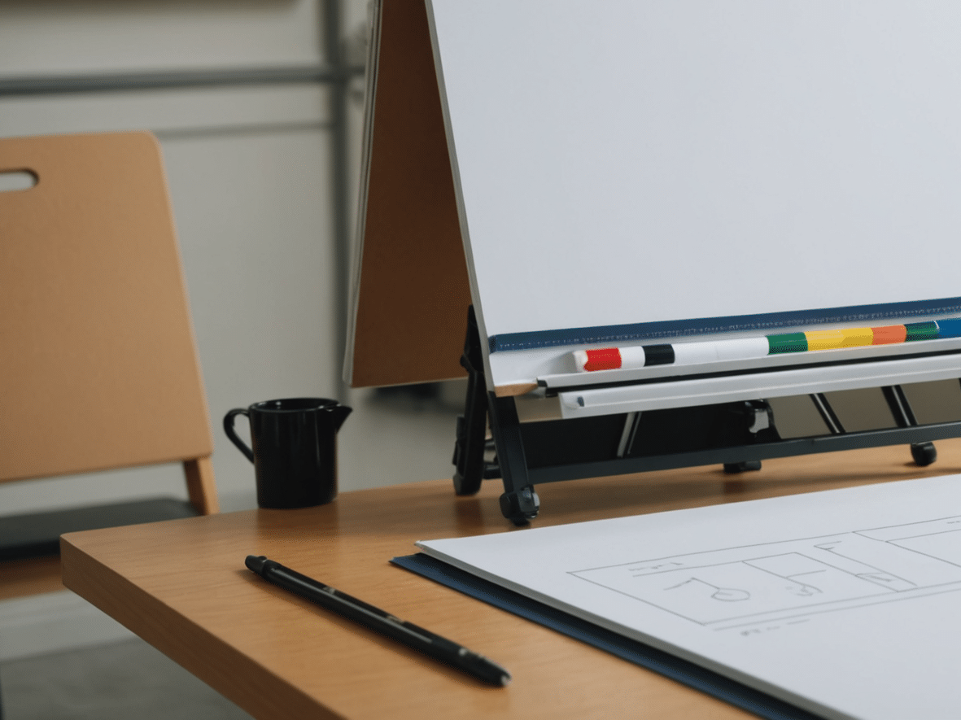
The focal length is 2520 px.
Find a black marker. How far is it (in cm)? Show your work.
Location: (378, 620)
Opposite edges: (244, 558), (510, 679)
Size in pixels = sqrt((510 - 244)^2 + (679 - 558)^2) = 292 px
True size: about 13.3 cm
Depth = focal length * true size / size in pixels = 2520 * 13.3 / 292 = 114.8 cm
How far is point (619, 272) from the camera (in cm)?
139.5
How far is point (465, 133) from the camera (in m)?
1.365
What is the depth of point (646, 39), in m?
1.437
